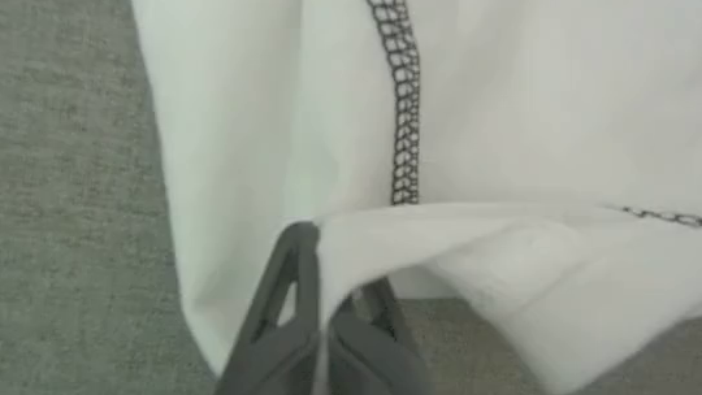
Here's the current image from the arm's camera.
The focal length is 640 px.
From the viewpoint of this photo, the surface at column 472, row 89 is 15 centimetres away.
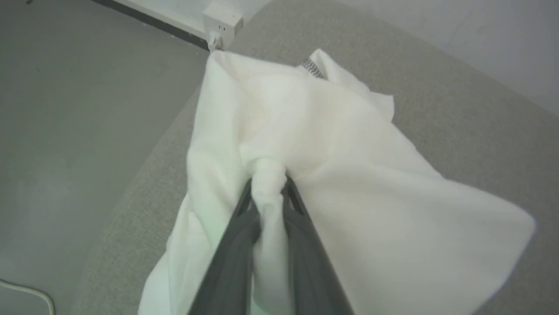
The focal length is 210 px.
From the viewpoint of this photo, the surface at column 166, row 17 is 70 centimetres away.
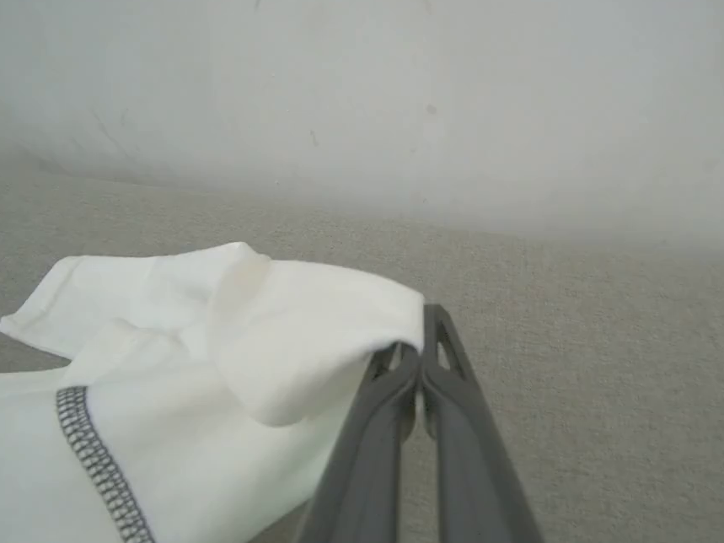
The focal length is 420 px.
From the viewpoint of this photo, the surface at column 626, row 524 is 19 centimetres away.
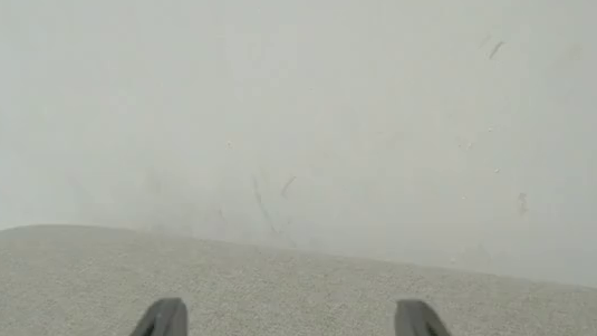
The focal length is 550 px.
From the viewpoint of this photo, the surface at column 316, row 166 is 55 centimetres away.
